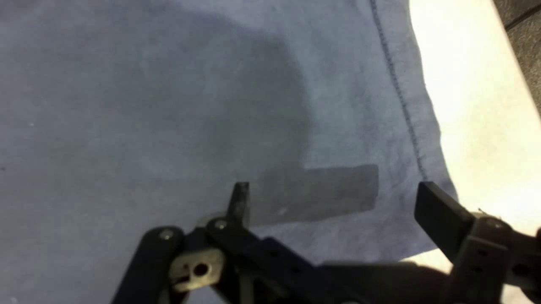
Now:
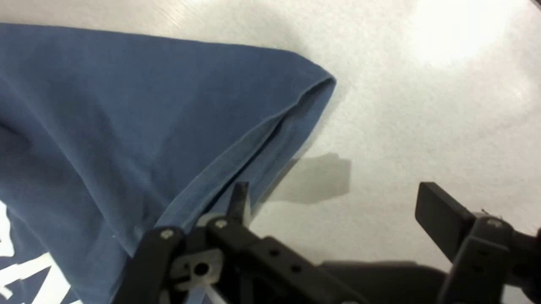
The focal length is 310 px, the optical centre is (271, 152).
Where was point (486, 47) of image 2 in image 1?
[431, 29]
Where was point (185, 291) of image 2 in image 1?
on the gripper
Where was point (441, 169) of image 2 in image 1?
[352, 169]
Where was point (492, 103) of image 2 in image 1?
[422, 101]
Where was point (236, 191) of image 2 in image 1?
on the gripper
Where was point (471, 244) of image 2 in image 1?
on the gripper
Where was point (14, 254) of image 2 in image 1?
out of view
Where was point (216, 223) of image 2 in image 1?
on the gripper
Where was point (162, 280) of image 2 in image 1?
on the gripper
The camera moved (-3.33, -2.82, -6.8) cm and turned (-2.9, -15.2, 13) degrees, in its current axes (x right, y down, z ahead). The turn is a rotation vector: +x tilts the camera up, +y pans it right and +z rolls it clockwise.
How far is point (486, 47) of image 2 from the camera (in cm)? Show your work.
Match in image 1: (431, 29)
Lens distortion: small
With the camera's turn undone = (431, 29) rotated by (2.9, 15.2, -13) degrees = (516, -66)
Disparity in y = -66 - 47 = -113 px
Pixels from centre = -66 - 152 = -218 px
Depth = (focal length * move down - pixels from centre * move ahead) / disparity = (310 * (-2.82) - (-218) * (-6.8)) / (-113) = (-874.2 - 1482.4) / (-113) = -2356.6 / (-113) = 20.9 cm
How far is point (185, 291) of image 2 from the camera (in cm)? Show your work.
Match in image 1: it moves with the camera, so can't triangulate
Depth: about 11.0 cm
